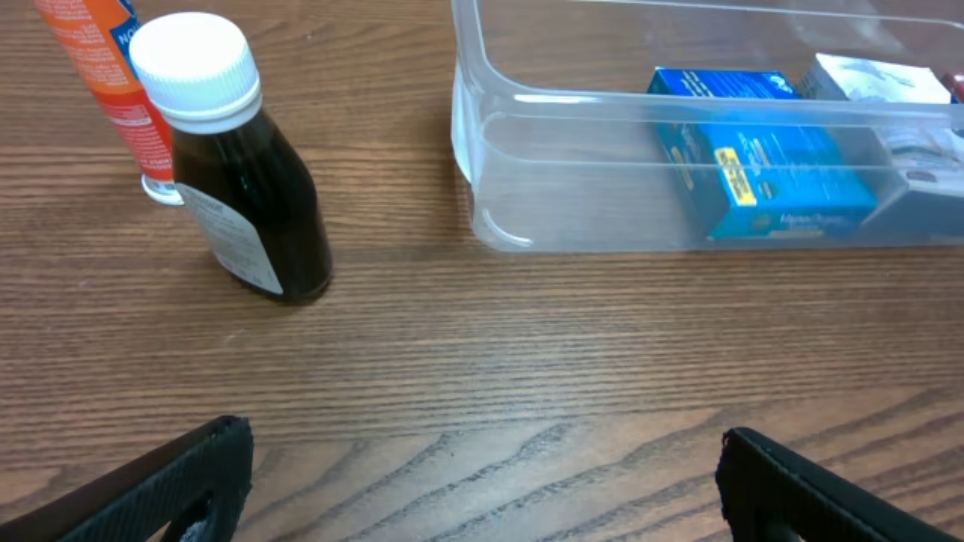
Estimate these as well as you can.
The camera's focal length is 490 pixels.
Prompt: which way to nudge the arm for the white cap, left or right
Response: left

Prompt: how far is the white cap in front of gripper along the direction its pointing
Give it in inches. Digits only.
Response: 2.7

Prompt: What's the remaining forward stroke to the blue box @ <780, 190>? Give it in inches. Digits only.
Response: 6.1

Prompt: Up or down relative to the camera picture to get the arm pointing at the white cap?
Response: up

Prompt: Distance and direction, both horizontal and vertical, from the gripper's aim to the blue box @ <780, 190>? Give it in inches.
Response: 5.6 to the right, then 0.2 up

